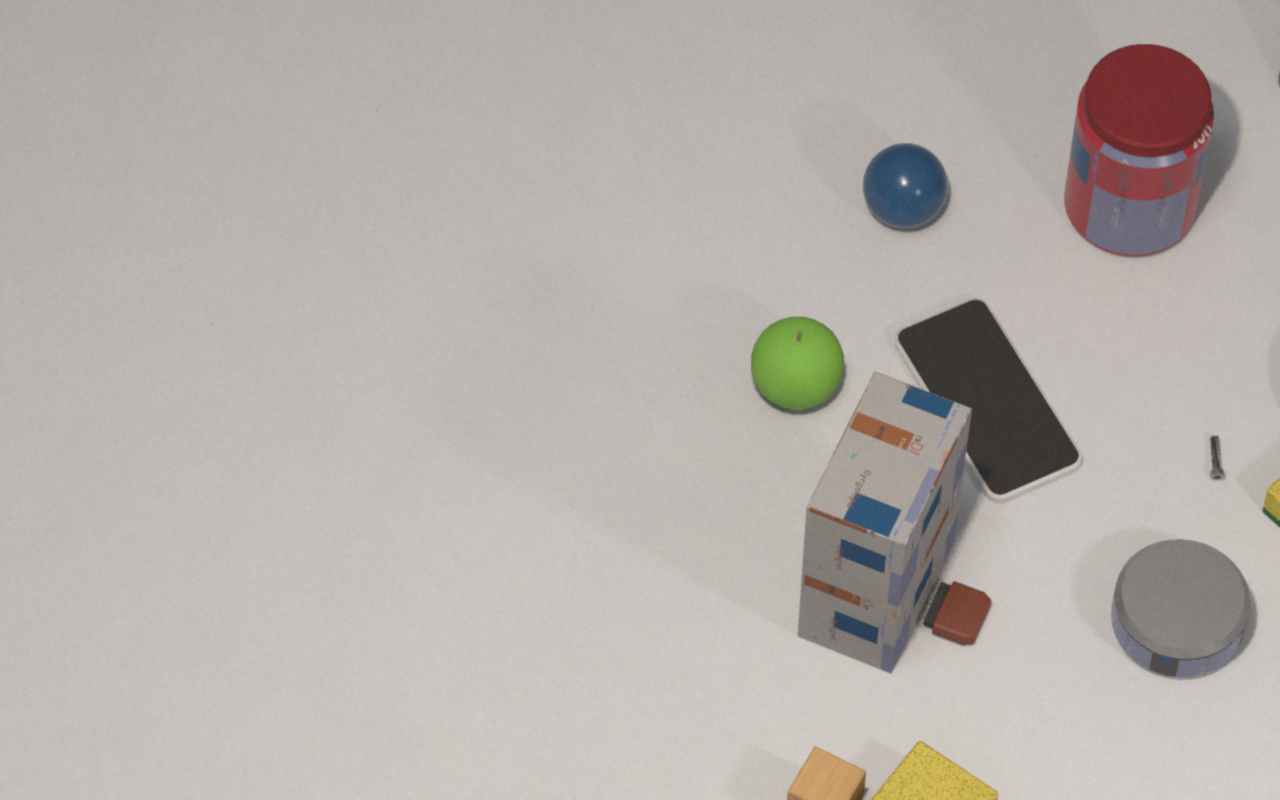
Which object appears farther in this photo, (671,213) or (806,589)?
(671,213)

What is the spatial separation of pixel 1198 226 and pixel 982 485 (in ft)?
0.83

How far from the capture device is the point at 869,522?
2.75 m

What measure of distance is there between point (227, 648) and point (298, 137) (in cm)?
39.1

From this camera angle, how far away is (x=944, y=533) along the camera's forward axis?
9.451 ft

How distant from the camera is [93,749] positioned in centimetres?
285.8

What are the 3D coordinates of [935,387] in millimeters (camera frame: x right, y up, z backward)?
(192, 8, -2986)

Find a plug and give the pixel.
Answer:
[957, 612]

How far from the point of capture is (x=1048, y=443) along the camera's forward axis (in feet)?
9.73

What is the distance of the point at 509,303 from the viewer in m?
3.03

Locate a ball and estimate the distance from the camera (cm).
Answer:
(905, 185), 301.5 cm

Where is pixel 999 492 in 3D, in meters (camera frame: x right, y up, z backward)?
(0.231, -0.059, -2.946)

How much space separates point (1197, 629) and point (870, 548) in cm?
23.8

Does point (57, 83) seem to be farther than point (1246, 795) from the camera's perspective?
Yes

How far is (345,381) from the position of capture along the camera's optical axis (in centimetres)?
299.7

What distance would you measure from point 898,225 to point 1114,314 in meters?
0.15

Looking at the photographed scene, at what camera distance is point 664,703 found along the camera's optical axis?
2.88 metres

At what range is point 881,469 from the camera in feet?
9.09
